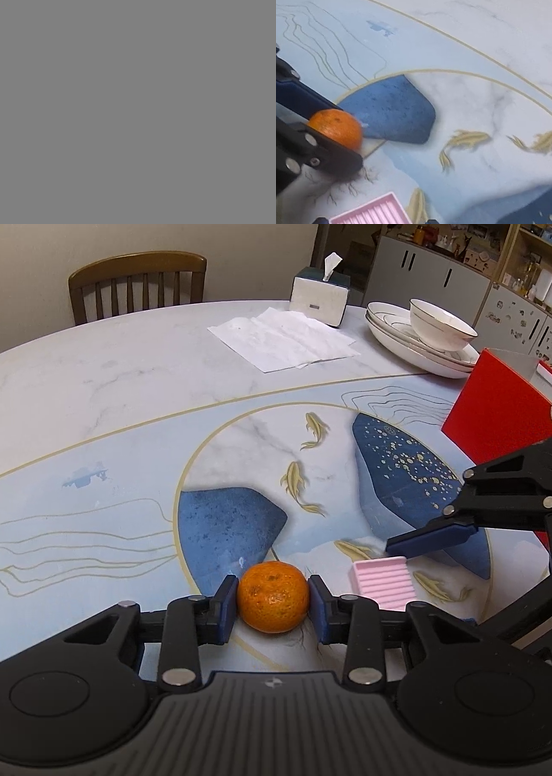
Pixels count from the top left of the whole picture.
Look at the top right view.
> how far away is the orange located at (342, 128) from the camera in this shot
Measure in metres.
0.169 metres.
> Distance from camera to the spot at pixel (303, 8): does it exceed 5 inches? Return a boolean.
True
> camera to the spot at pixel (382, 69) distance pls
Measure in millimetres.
256 millimetres.
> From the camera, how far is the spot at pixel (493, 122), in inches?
9.2 inches.
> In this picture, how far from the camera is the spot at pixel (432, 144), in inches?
8.3 inches.
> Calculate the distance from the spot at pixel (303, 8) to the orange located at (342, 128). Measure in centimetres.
21.9 centimetres.
